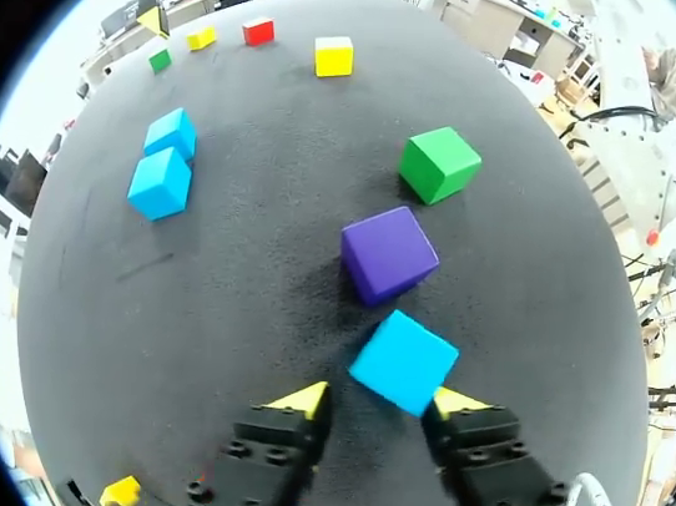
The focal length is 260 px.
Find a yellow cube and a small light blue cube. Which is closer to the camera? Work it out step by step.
Yellow cube: pixel (334, 66), depth ≈ 16.0 cm
Small light blue cube: pixel (407, 362), depth ≈ 8.8 cm
Compare the depths: 8.8 < 16.0
Closer: small light blue cube
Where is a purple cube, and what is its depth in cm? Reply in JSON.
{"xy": [387, 251], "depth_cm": 10.1}
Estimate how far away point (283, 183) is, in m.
0.14
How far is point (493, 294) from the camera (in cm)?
13.6
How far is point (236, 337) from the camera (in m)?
0.11
